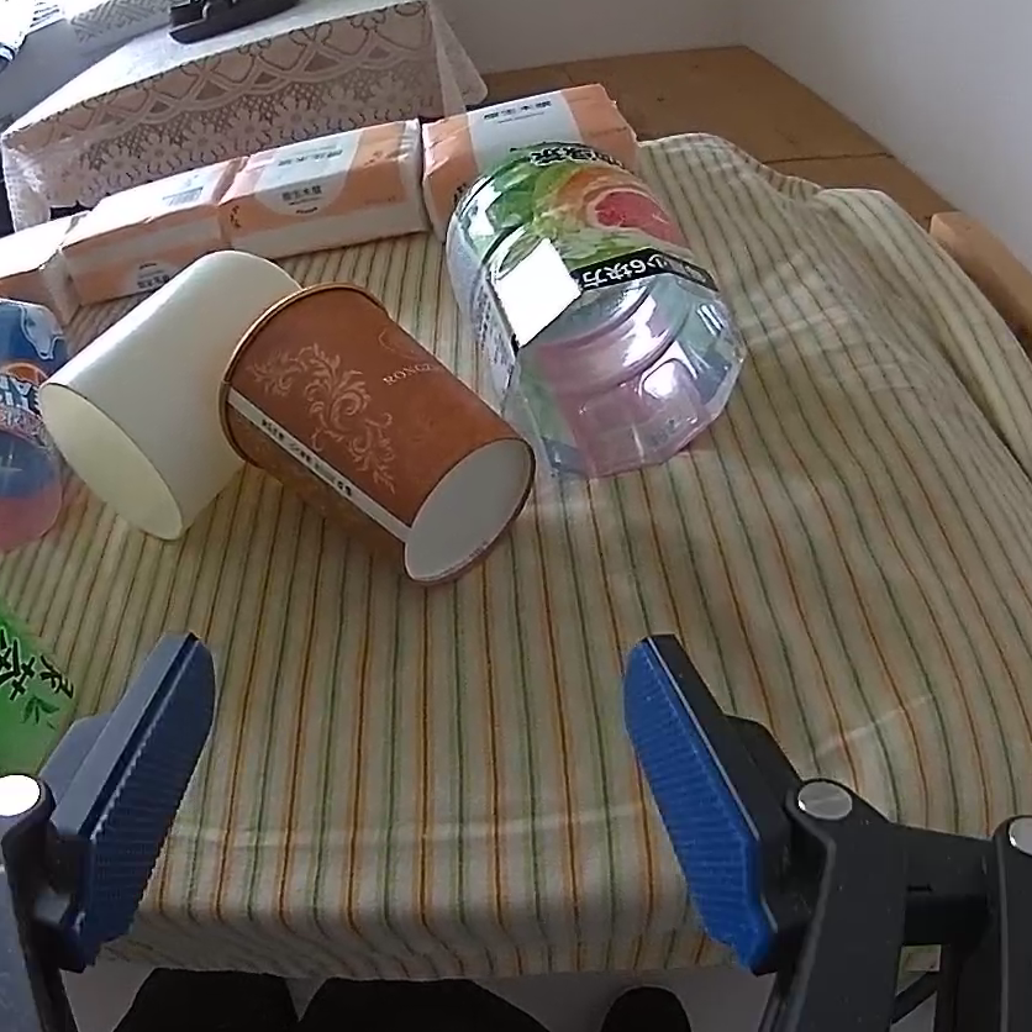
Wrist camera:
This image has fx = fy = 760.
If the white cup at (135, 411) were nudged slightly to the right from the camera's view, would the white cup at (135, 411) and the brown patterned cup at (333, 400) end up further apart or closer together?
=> Closer together
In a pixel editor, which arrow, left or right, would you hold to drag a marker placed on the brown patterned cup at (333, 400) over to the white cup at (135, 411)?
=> Left
